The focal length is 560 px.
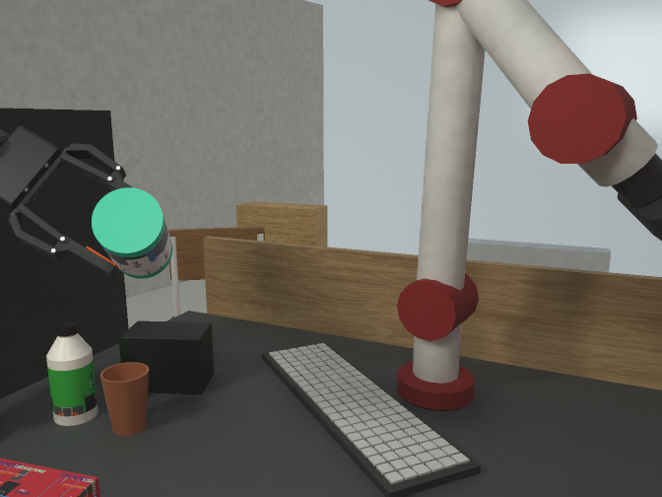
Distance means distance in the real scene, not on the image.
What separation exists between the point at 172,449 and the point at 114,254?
33.7 cm

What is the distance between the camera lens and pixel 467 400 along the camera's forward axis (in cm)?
85.5

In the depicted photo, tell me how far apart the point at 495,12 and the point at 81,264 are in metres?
1.005

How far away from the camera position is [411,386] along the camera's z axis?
855 mm

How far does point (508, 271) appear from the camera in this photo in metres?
1.067

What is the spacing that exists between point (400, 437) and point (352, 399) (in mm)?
117

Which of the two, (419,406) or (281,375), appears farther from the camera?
(281,375)

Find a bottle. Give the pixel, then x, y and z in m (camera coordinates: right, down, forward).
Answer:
(71, 377), at (-0.370, 0.184, 0.770)

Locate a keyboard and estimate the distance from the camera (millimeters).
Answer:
(369, 422), 776 millimeters

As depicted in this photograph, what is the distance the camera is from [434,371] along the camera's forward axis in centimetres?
85.6

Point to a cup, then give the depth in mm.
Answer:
(126, 396), 742 mm

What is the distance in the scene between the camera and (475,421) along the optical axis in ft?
2.684

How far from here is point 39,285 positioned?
45.07 inches

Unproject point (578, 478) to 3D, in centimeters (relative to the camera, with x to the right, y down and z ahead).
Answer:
(29.7, 27.7, 69.2)

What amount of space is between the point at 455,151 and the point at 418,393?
0.361 meters

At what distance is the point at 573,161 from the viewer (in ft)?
1.956

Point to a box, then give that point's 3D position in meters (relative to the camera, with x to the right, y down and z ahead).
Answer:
(171, 354), at (-0.253, 0.168, 0.869)

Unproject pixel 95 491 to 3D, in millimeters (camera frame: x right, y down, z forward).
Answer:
(-239, 246, 548)

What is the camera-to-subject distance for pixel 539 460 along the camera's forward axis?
72.8 centimetres

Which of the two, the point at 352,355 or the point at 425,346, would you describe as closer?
the point at 425,346
